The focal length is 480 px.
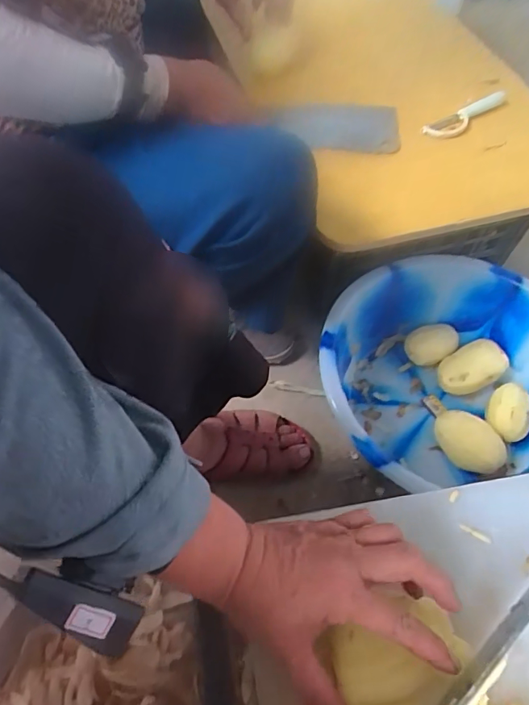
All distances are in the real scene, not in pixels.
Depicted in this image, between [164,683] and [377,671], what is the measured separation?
0.315 metres

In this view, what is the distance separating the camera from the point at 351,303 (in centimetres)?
69.6

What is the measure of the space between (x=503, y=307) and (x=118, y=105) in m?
0.602

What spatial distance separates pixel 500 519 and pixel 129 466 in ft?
0.968

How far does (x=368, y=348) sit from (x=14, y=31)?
58.9 centimetres

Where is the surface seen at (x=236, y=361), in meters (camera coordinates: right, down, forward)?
(-0.027, 0.009, 0.476)

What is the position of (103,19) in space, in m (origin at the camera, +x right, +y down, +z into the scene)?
(-0.158, -0.328, 0.476)

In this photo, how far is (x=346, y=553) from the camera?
12.41 inches

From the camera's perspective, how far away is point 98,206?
0.335 m

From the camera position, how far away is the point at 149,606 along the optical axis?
1.854ft

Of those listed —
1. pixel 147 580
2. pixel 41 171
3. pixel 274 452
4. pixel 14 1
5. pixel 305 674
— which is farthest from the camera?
pixel 274 452

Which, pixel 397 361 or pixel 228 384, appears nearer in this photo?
pixel 228 384

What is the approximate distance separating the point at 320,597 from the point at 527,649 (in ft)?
0.523

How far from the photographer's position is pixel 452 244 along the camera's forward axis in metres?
0.747

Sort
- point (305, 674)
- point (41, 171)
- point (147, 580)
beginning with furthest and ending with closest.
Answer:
point (147, 580)
point (41, 171)
point (305, 674)

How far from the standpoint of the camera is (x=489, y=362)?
28.32 inches

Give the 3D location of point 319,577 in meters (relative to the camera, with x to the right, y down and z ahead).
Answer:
(0.034, 0.139, 0.300)

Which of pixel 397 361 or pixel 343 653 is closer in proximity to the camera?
pixel 343 653

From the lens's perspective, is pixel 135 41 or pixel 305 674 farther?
pixel 135 41

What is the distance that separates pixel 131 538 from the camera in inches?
9.50

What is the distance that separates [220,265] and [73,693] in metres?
0.459

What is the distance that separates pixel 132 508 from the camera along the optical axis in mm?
244

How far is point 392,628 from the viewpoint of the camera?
11.39 inches
